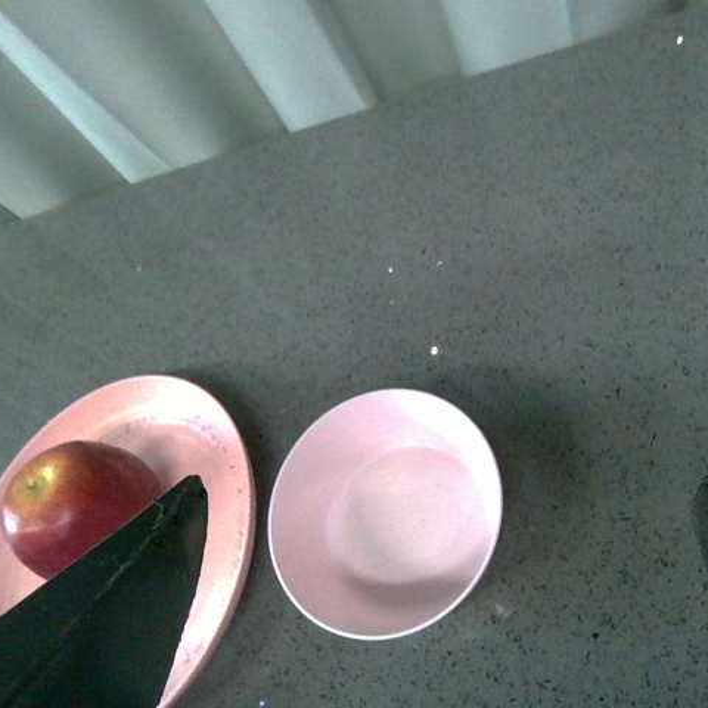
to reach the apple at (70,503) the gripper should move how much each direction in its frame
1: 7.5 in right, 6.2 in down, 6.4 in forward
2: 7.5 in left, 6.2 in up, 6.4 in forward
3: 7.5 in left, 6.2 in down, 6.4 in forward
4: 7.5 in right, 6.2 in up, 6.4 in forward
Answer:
3
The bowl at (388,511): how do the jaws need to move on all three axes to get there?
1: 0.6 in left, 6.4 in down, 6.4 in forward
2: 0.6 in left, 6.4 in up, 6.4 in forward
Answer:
1
